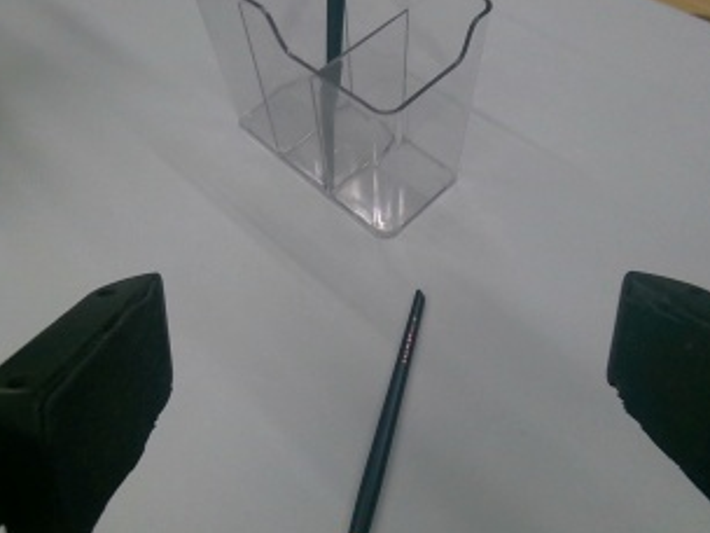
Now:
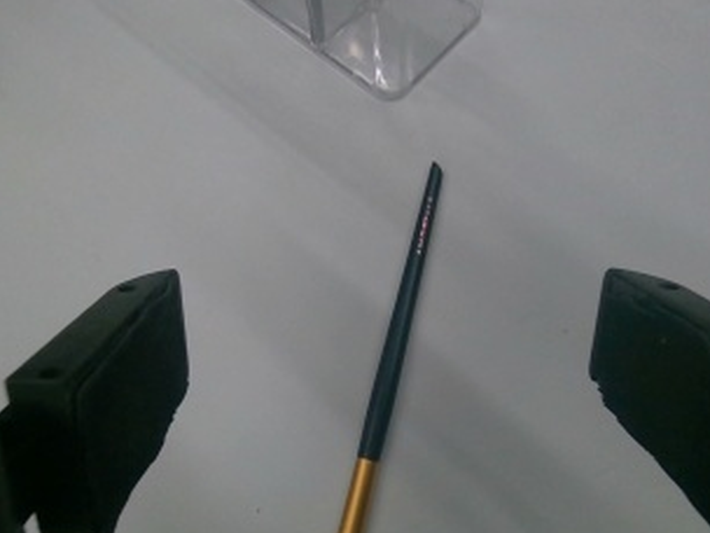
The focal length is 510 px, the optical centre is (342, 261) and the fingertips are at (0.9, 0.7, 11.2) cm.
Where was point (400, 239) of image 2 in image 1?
[388, 350]
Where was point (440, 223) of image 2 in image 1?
[422, 338]
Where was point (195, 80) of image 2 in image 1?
[226, 211]
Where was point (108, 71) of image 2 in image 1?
[156, 198]
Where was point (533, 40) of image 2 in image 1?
[498, 199]
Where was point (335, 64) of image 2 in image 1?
[341, 207]
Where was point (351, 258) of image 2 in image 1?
[348, 364]
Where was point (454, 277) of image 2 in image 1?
[433, 383]
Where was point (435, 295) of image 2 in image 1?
[417, 398]
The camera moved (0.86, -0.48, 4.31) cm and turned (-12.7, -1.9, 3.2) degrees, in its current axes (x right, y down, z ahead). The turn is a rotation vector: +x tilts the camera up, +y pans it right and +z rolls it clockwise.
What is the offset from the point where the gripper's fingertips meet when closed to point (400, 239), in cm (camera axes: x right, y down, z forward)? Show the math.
In image 1: (388, 350)
Lens distortion: small
Without the rotation = (388, 350) rotated by (12.7, 1.9, -3.2) degrees = (406, 233)
Parallax in x = 406 − 400 = 6 px, too small to triangulate
Estimated depth ≈ 19.1 cm
Right of the camera = (x − centre x) × depth ÷ focal length = (400 − 342) × 19.1 ÷ 510 = 2.2 cm
Down from the camera = (y − centre y) × depth ÷ focal length = (239 − 261) × 19.1 ÷ 510 = -0.8 cm
Offset = (right, down, depth) − fingertips = (2.2, -0.8, 19.1) − (0.9, 0.7, 11.2) = (1.3, -1.5, 7.9) cm
Between the fingers? no
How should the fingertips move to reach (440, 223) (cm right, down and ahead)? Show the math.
In image 1: (422, 338)
Lens distortion: small
Without the rotation = (422, 338) rotated by (12.7, 1.9, -3.2) degrees = (440, 219)
Parallax in y = 219 − 223 = -4 px, too small to triangulate
Estimated depth ≈ 19.1 cm
Right of the camera = (x − centre x) × depth ÷ focal length = (440 − 342) × 19.1 ÷ 510 = 3.7 cm
Down from the camera = (y − centre y) × depth ÷ focal length = (223 − 261) × 19.1 ÷ 510 = -1.4 cm
Offset = (right, down, depth) − fingertips = (3.7, -1.4, 19.1) − (0.9, 0.7, 11.2) = (2.8, -2.1, 7.9) cm
Between the fingers? no
